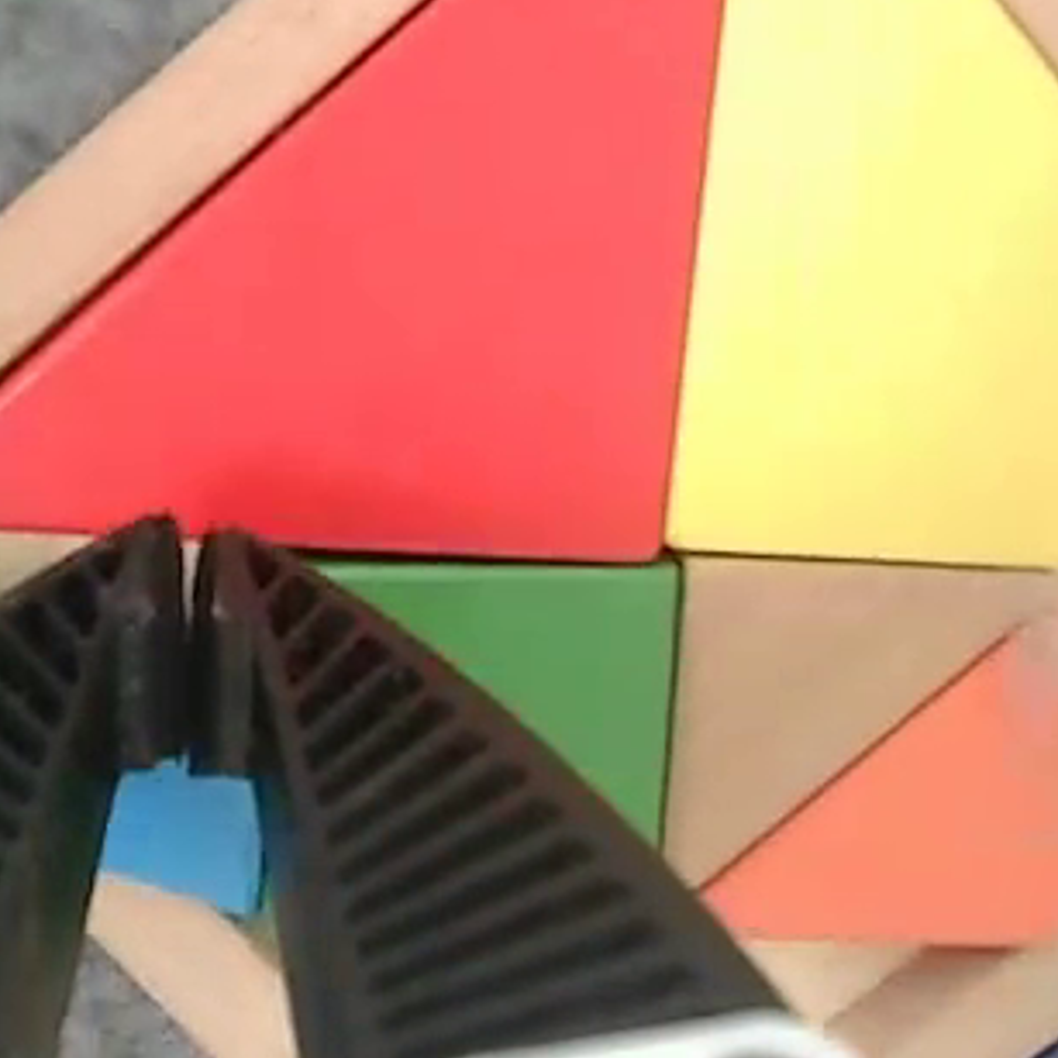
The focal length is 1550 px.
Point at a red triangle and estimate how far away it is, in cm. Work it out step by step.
Pixel: (404, 342)
Endpoints: (299, 119), (659, 527)
Size in pixels = √((659 - 299)² + (527 - 119)²) = 544 px
Physical size ≈ 4.7 cm
Depth = focal length · physical size / size in pixels = 1550 · 4.7 / 544 = 13.4 cm
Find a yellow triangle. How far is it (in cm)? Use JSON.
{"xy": [966, 353], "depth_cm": 13.3}
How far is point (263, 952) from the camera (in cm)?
14.2
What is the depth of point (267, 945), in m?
0.142
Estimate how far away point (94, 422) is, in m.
0.132
